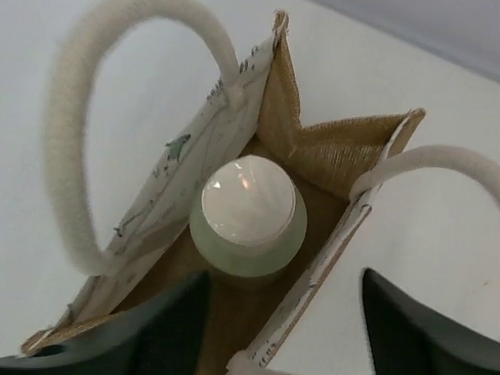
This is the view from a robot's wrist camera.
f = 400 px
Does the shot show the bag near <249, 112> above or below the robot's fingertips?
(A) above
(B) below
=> (A)
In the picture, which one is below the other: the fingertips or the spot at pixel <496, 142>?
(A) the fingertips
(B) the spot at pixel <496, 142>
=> (A)
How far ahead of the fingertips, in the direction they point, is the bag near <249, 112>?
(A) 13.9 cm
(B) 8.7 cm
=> (A)
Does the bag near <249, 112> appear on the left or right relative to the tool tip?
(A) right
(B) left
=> (B)
